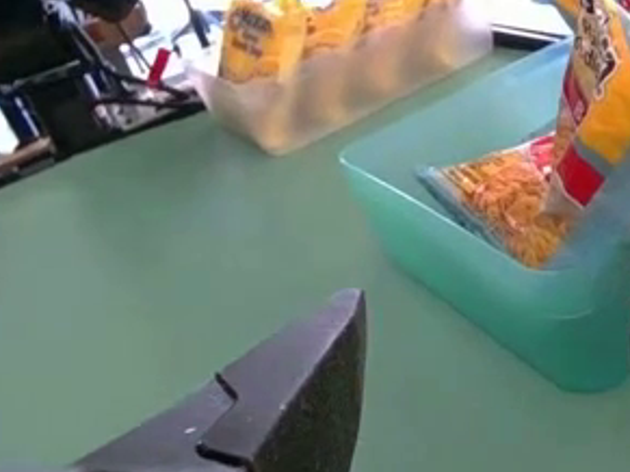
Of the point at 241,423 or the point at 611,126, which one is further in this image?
the point at 611,126

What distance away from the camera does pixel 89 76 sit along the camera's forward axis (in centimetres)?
72.1

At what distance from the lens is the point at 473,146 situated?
40.9 centimetres

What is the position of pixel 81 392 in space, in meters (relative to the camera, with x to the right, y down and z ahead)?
(-0.112, 0.077, 0.380)

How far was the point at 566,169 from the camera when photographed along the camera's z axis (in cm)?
24.0

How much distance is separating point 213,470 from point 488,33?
0.656 meters

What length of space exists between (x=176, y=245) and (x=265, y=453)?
0.434 m

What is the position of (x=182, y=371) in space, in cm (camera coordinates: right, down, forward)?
(-6.2, 6.6, 36.7)

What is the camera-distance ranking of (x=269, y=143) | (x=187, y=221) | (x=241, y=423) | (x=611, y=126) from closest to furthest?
(x=241, y=423), (x=611, y=126), (x=187, y=221), (x=269, y=143)

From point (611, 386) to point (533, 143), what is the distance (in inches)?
5.77

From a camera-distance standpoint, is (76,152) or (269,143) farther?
(76,152)

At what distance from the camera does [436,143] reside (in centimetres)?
40.3

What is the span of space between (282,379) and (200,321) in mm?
329

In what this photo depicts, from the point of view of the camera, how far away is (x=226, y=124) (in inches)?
26.27

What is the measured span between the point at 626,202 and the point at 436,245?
3.98 inches

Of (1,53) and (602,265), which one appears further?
(1,53)

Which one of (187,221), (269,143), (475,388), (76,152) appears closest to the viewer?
(475,388)

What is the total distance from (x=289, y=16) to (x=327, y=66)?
51mm

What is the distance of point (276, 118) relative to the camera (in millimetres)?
596

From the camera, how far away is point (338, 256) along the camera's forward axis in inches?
16.24

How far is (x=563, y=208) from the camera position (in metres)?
0.251

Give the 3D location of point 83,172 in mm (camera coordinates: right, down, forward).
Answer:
(-202, -58, 683)

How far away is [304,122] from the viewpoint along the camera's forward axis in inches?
23.85
